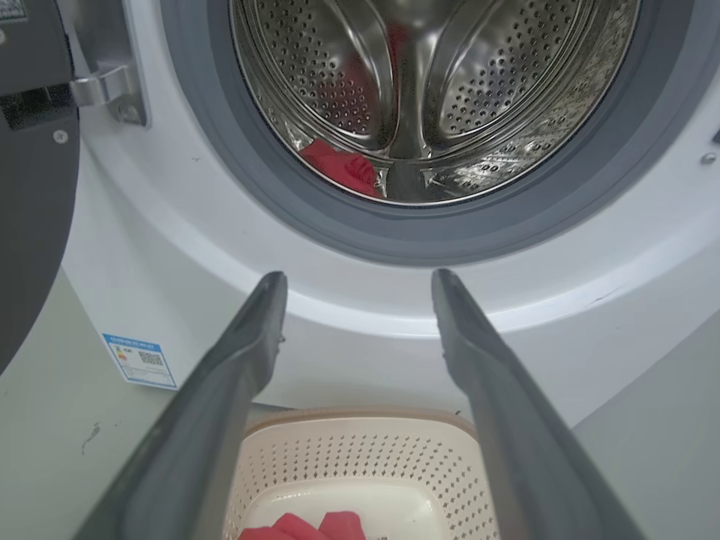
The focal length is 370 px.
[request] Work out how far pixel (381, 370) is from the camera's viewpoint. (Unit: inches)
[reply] 16.8 inches.
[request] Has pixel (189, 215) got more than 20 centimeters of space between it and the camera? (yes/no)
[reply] Yes.
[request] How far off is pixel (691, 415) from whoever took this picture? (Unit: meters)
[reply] 0.629 meters.
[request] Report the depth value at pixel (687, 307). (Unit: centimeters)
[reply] 31.8 centimeters.
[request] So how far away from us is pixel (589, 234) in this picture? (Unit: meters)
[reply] 0.302 meters.
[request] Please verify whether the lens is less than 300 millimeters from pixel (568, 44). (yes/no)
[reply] No.
